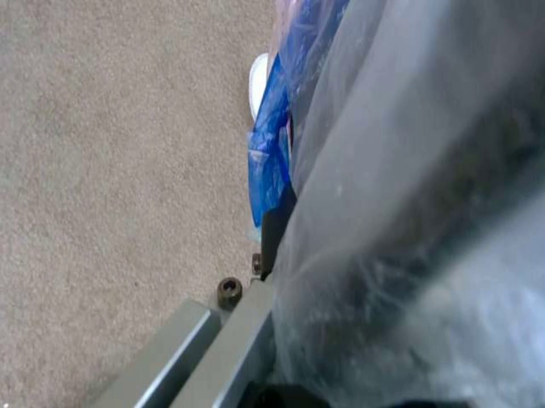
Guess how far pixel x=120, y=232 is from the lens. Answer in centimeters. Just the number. 35
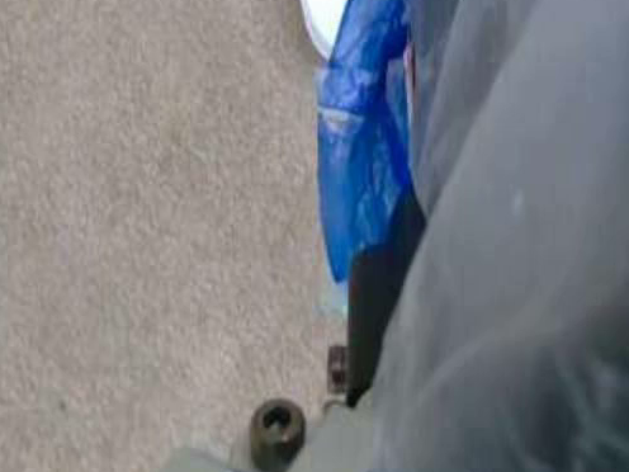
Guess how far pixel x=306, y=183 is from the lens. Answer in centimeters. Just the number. 45
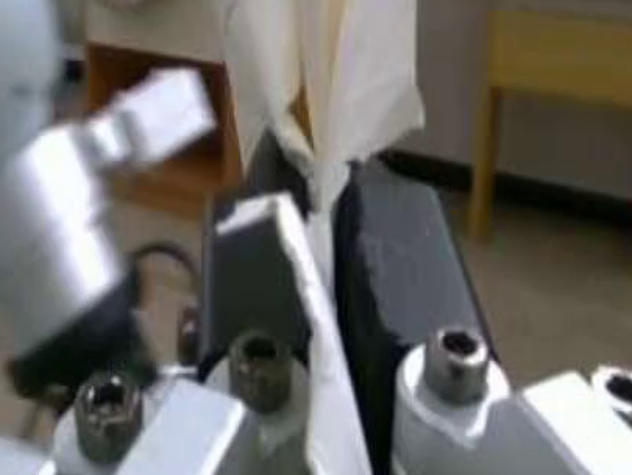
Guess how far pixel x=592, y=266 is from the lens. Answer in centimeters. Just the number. 161
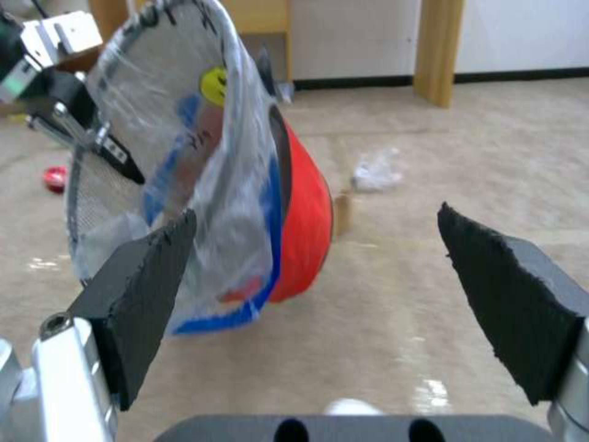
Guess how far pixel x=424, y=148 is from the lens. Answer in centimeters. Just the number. 104
